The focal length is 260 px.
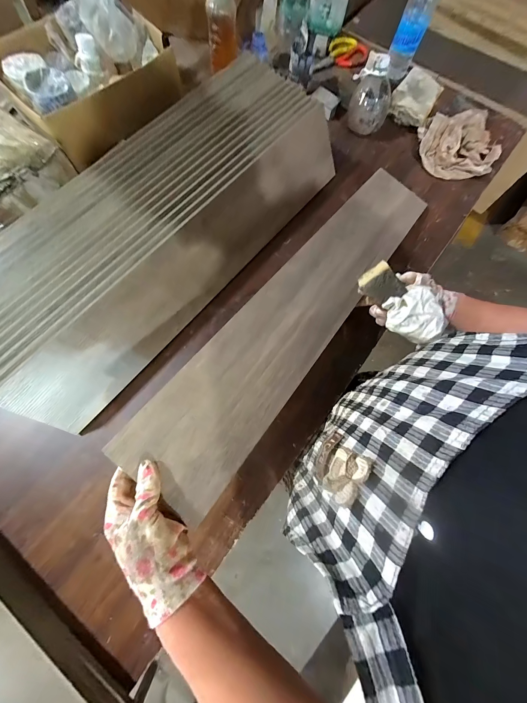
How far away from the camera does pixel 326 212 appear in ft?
1.94

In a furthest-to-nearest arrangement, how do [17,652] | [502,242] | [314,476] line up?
[502,242]
[17,652]
[314,476]

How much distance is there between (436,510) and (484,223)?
198.5cm

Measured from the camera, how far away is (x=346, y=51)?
0.68 meters

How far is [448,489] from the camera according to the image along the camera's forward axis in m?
0.17

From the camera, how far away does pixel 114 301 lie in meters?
0.40

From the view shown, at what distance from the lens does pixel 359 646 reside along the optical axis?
0.510ft

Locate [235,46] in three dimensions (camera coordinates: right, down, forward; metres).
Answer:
(-0.065, -0.706, 0.608)

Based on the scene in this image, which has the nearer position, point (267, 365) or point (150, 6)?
point (267, 365)

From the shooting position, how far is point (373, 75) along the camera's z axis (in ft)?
1.80

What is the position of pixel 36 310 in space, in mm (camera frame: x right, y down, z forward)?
(-333, -61, 384)

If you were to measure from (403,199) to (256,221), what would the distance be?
12.72 inches

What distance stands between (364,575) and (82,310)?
1.459 ft

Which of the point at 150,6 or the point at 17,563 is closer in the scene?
the point at 17,563

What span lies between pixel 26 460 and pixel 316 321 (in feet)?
1.79

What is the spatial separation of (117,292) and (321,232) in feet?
1.17

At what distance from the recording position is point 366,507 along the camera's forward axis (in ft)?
0.67

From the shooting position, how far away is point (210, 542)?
41.0 centimetres

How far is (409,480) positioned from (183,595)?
22.5 centimetres

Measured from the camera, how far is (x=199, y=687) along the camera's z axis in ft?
0.71

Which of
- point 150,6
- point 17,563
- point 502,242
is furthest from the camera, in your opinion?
point 502,242

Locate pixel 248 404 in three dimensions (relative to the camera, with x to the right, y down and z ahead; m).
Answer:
(-0.020, 0.071, 0.352)

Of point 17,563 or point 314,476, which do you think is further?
point 17,563
